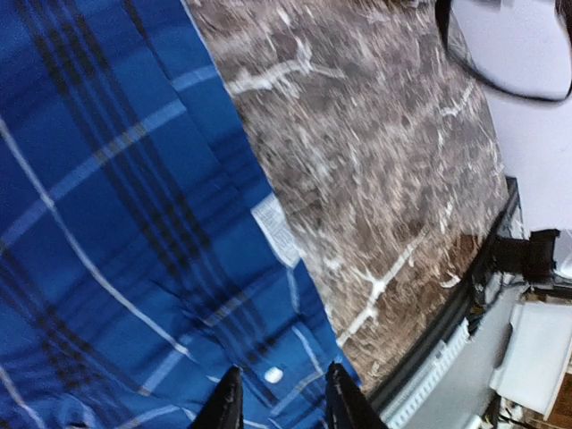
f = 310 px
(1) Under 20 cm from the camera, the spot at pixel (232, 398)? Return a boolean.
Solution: true
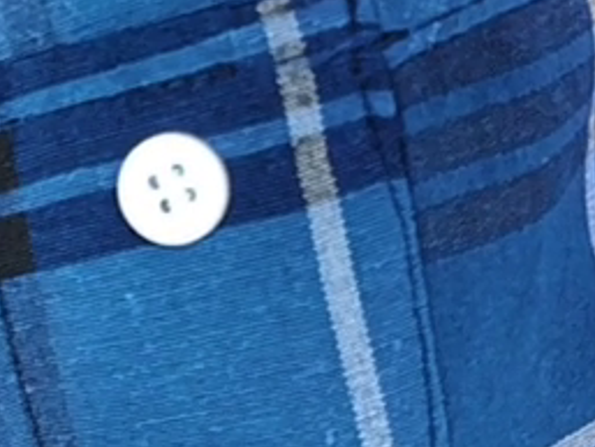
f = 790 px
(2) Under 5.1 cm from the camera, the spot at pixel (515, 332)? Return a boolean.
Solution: false
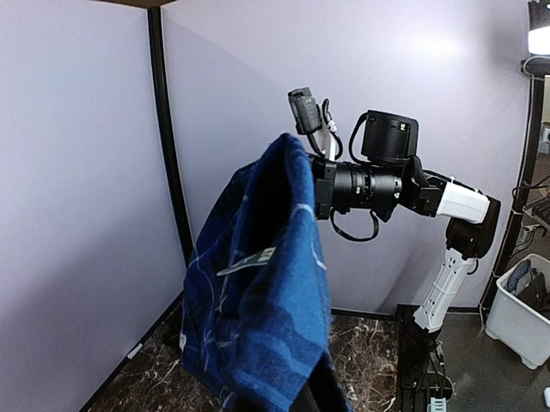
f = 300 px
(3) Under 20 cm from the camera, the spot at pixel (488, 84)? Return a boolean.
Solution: false
